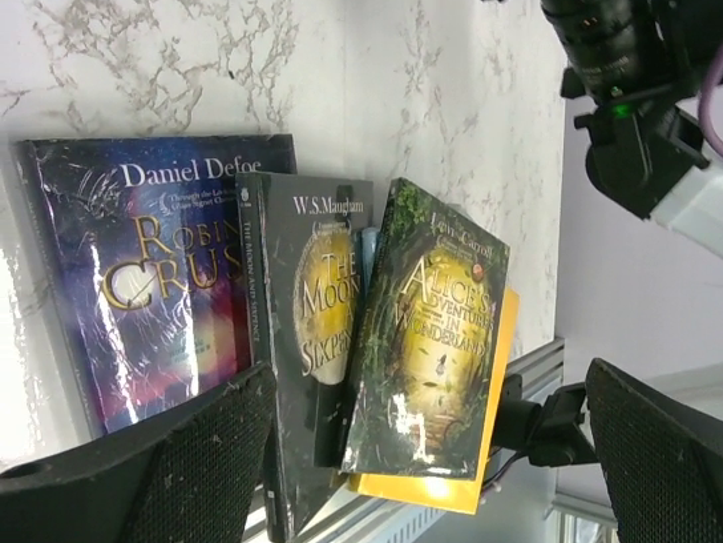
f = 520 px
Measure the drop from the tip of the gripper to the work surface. 20.1 centimetres
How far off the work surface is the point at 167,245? 2.0 centimetres
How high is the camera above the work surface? 27.9 centimetres
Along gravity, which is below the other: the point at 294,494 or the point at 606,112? the point at 294,494
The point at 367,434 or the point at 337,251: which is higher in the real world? the point at 367,434
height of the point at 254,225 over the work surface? 5.1 centimetres
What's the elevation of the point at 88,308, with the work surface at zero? 1.9 centimetres
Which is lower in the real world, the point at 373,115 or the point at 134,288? the point at 373,115
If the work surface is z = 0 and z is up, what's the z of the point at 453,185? 0.0 centimetres
